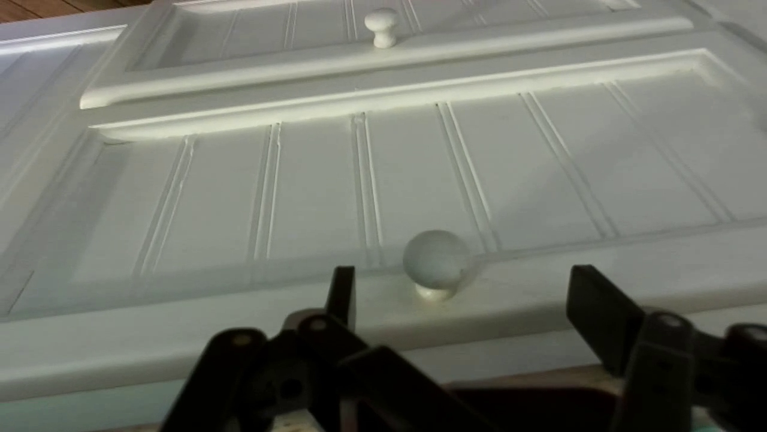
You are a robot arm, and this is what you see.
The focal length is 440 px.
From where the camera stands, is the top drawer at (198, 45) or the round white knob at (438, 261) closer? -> The round white knob
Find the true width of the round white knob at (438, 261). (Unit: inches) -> 1.0 in
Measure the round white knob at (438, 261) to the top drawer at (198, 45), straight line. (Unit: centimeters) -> 33.7 cm
